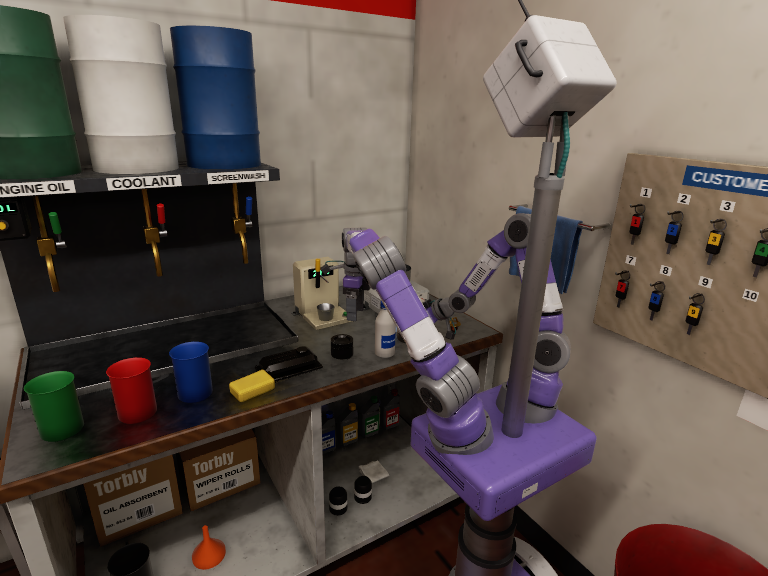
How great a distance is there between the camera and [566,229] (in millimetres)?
1487

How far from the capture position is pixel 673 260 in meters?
1.296

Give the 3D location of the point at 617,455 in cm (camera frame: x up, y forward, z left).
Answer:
(-56.1, 158.0, -78.2)

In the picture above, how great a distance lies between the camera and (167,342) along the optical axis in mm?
1726

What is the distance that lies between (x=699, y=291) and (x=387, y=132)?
1431 millimetres

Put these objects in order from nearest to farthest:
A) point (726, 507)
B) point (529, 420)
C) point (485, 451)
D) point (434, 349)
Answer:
1. point (434, 349)
2. point (485, 451)
3. point (529, 420)
4. point (726, 507)

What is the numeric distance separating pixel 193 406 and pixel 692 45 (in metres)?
1.648

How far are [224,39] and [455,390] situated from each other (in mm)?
1245

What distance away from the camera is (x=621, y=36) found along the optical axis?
1329mm

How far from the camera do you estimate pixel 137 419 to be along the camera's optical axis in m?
1.295

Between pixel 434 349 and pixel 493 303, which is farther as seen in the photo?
pixel 493 303

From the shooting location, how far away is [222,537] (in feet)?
6.099

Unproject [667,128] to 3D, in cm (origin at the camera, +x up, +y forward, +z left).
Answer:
(42.9, 126.9, -76.2)

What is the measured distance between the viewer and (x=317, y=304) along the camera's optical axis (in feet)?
6.449

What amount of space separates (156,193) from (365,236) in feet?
3.268

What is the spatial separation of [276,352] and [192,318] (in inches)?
18.08

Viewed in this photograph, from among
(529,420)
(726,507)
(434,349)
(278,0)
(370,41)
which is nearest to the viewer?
(434,349)

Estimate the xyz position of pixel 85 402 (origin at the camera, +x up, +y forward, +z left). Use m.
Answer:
(-0.336, 1.383, 0.875)

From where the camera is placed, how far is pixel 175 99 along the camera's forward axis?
5.516ft

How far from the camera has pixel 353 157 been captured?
6.965ft

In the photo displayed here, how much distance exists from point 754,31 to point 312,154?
1.486m

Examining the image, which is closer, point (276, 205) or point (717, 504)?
point (717, 504)
